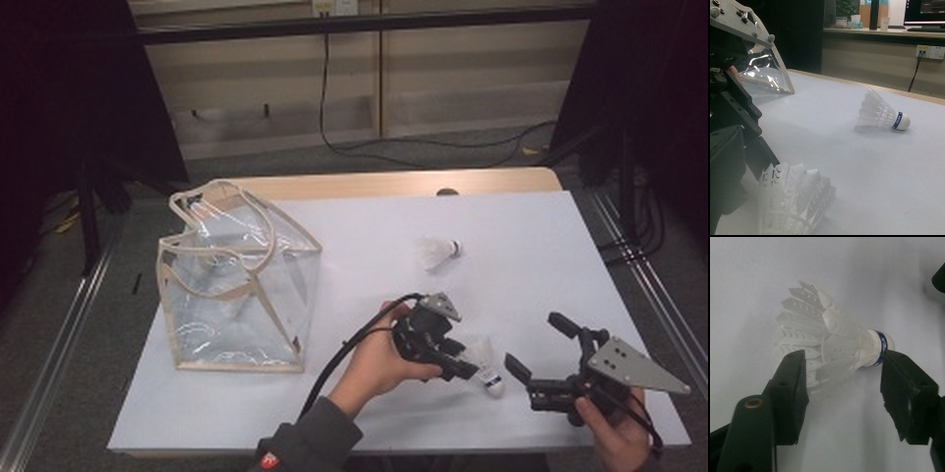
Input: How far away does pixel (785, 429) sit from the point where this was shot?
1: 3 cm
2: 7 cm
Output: 2
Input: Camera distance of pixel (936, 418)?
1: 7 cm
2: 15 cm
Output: 1
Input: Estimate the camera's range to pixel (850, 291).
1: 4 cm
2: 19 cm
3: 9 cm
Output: 2
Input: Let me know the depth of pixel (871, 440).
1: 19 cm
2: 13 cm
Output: 2
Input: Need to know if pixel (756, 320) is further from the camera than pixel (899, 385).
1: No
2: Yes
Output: 2
